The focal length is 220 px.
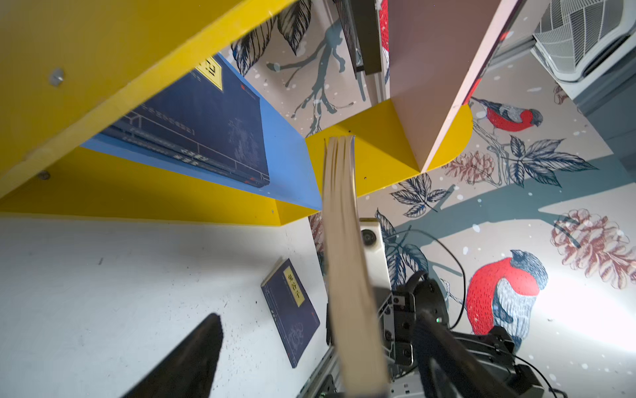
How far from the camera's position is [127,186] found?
0.277 meters

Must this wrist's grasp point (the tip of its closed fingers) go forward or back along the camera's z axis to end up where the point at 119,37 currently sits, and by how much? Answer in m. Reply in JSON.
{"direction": "forward", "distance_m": 0.026}

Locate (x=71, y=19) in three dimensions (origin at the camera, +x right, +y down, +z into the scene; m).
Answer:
(-0.153, -0.101, 0.138)

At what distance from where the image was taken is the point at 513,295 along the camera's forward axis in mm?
666

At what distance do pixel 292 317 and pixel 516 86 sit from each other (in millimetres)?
998

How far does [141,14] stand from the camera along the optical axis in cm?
11.7

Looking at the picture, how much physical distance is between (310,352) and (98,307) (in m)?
0.499

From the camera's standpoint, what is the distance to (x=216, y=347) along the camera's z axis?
9.1cm

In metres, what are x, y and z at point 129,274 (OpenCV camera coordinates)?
(-0.218, 0.088, 0.259)

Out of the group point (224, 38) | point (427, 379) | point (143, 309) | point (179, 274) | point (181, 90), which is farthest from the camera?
point (179, 274)

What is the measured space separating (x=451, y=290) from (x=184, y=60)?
86.8 centimetres

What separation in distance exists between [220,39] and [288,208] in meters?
0.535

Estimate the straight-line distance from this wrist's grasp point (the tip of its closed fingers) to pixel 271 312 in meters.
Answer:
0.440

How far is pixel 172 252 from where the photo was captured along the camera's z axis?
318mm

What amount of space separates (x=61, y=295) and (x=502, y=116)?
3.550 feet

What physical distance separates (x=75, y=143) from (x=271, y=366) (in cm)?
44.8

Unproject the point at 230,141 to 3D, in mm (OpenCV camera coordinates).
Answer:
(-93, -53, 240)

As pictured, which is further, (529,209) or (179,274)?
(529,209)

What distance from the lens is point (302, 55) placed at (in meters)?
0.612

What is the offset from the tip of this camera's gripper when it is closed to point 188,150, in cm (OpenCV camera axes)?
(-10.6, -8.4, 9.1)

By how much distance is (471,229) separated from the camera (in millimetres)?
730

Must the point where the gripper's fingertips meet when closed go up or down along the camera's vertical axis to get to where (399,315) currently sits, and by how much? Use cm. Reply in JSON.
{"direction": "down", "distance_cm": 7.3}

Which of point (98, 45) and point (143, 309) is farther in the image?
point (143, 309)

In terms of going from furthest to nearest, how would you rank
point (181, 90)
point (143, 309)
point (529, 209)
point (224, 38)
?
point (529, 209) > point (143, 309) > point (181, 90) > point (224, 38)

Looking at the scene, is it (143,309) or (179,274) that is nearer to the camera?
(143,309)

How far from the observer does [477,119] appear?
2.586 ft

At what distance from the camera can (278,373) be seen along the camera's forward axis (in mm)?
440
